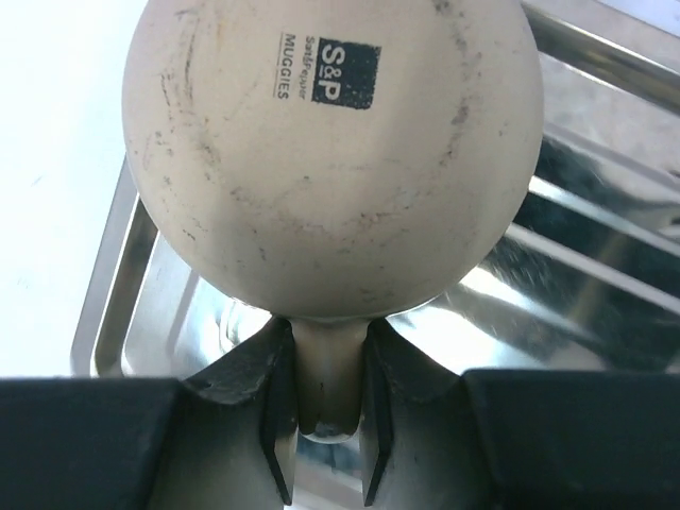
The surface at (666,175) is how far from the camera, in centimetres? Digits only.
17.0
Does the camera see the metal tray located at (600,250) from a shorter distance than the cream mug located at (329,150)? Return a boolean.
false
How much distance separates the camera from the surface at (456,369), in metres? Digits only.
0.198
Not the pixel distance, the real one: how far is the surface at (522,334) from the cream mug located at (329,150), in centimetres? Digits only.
14.8
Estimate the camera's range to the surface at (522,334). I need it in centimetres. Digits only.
19.1
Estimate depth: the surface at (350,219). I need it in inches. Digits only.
3.5
